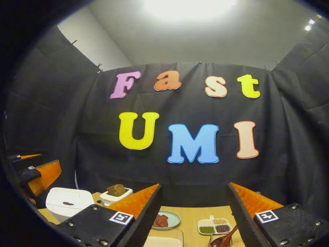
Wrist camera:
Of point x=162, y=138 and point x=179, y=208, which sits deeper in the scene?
Point x=162, y=138 is the more distant one.
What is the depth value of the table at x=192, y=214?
539 mm.
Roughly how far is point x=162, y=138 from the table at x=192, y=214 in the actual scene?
They're about 601 mm apart.
